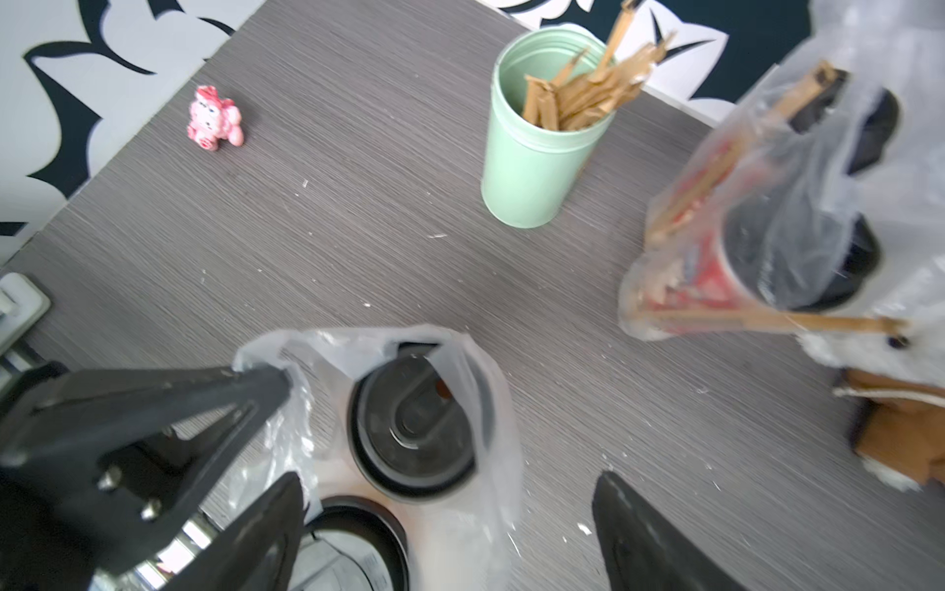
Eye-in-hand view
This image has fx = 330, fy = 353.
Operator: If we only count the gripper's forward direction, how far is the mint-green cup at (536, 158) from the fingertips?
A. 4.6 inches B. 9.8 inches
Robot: B
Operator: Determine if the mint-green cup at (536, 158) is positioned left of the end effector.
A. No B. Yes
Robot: A
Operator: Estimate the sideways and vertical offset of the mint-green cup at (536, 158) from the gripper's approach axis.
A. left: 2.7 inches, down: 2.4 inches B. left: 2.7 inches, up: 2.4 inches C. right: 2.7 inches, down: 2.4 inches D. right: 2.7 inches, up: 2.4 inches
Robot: D
